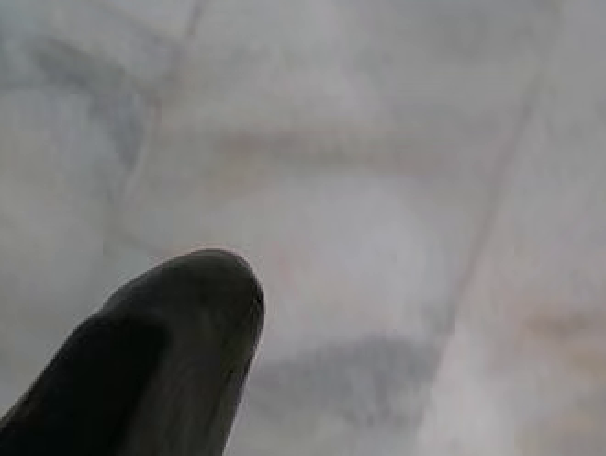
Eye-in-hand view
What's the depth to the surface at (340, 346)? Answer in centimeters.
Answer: 65.8
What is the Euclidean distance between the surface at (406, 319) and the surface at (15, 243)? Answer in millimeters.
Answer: 357
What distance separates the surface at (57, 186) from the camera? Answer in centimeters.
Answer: 70.6
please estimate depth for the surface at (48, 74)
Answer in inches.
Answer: 28.5
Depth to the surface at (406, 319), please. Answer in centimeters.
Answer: 65.7
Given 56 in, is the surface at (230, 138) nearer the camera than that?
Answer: yes
